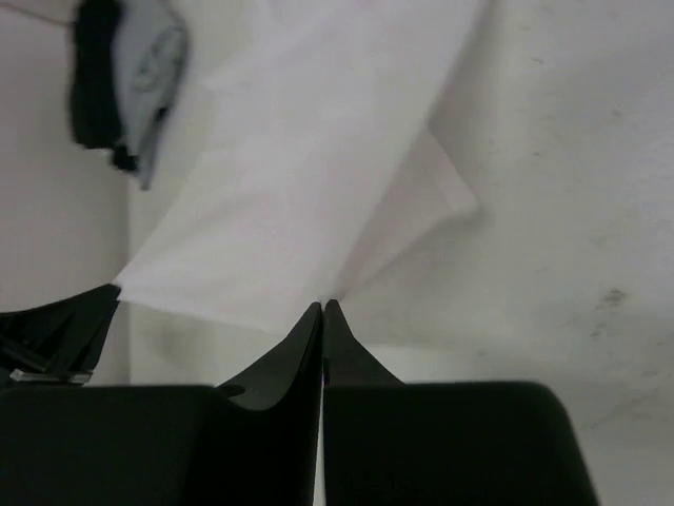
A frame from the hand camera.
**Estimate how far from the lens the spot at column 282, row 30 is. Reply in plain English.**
I'd estimate 14.4 inches.

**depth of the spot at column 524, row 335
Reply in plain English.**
I'd estimate 8.1 inches.

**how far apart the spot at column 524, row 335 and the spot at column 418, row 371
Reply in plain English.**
Looks like 2.8 inches.

